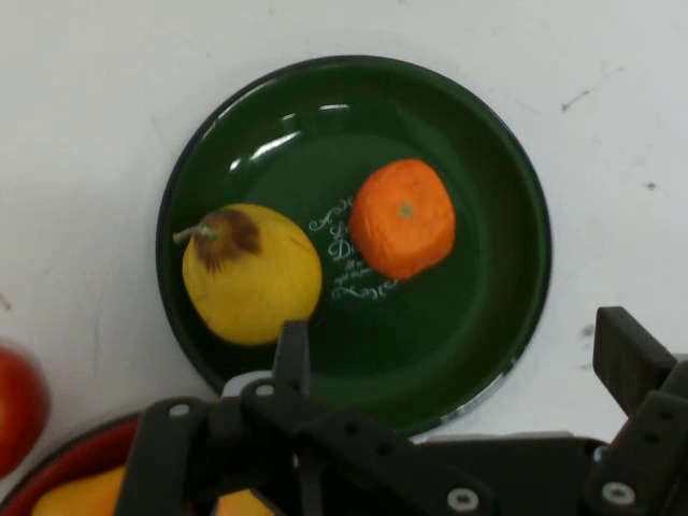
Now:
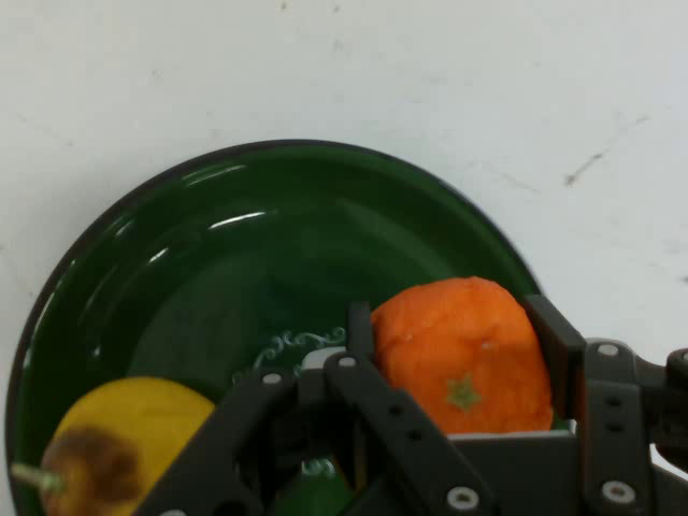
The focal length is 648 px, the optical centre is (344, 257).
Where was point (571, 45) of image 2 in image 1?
[573, 12]
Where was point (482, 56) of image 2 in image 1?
[507, 15]
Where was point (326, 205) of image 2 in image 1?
[386, 108]
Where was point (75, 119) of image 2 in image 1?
[213, 38]
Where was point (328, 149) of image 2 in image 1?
[392, 65]
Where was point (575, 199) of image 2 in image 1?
[567, 121]
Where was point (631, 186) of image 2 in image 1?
[609, 115]
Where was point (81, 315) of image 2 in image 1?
[211, 166]
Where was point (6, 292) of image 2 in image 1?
[157, 151]
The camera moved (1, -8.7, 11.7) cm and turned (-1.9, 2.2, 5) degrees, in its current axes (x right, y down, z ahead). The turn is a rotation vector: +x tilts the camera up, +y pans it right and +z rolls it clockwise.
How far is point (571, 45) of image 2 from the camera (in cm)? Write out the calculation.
Same point in image 1: (573, 12)
Lens distortion: small
Without the rotation = (573, 12) rotated by (1.9, -2.2, -5) degrees = (525, -28)
Parallax in y = -28 − 45 = -73 px
Pixels from centre = -28 − 257 = -285 px
Depth = (focal length × move down − pixels from centre × move ahead) ÷ parallax = (648 × (-8.7) − (-285) × 11.7) ÷ (-73) = (-5637.6 − (-3334.5)) ÷ (-73) = -2303.1 ÷ (-73) = 31.5 cm
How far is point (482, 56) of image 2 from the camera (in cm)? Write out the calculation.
Same point in image 1: (507, 15)
Lens distortion: small
Without the rotation = (507, 15) rotated by (1.9, -2.2, -5) degrees = (460, -20)
Parallax in y = -20 − 56 = -76 px
Pixels from centre = -20 − 257 = -277 px
Depth = (focal length × move down − pixels from centre × move ahead) ÷ parallax = (648 × (-8.7) − (-277) × 11.7) ÷ (-76) = (-5637.6 − (-3240.9)) ÷ (-76) = -2396.7 ÷ (-76) = 31.5 cm
